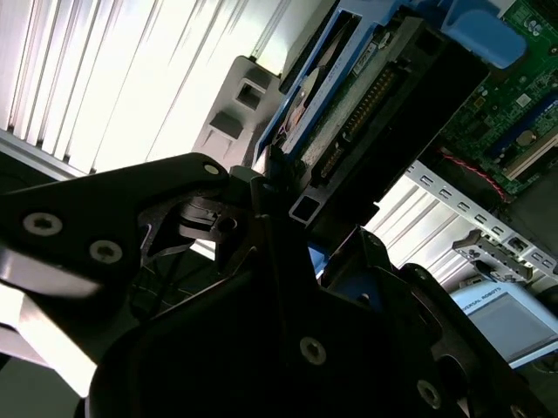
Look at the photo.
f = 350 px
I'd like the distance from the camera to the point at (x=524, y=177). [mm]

435

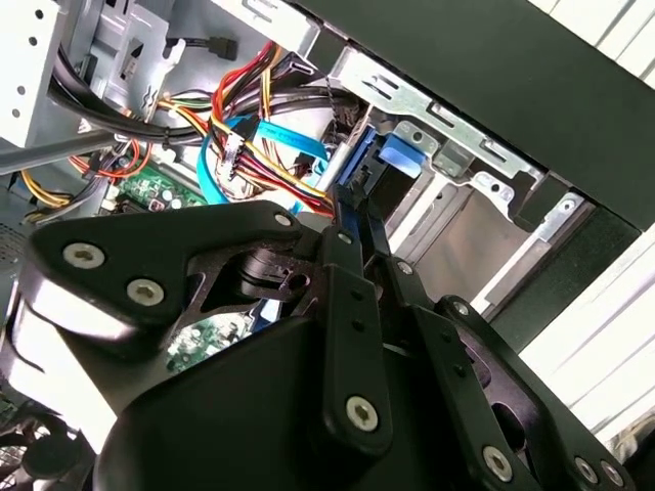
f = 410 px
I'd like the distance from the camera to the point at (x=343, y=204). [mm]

152

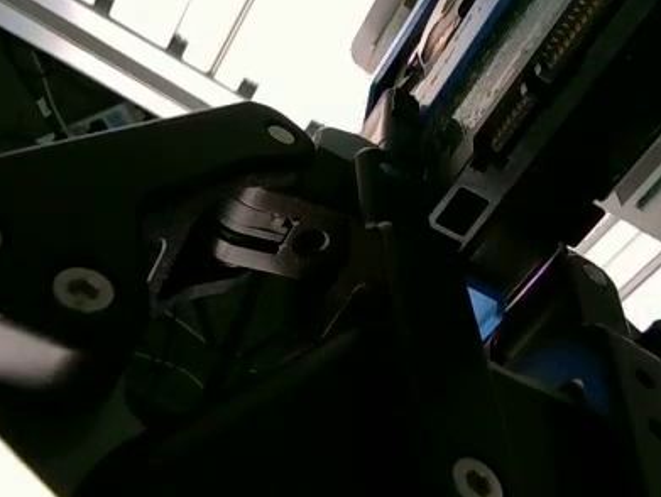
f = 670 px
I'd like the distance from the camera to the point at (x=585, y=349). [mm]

103

